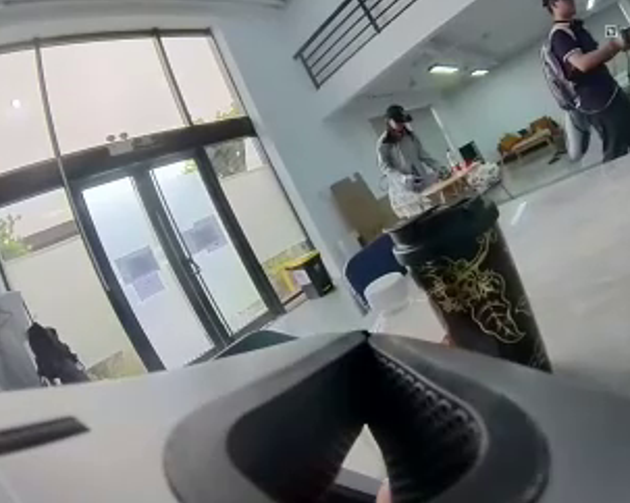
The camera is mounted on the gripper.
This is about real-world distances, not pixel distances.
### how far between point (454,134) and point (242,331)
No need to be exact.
6.9 m

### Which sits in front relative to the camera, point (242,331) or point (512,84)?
point (242,331)

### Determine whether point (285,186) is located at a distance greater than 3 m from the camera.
yes

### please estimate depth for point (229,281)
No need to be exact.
4.0 m

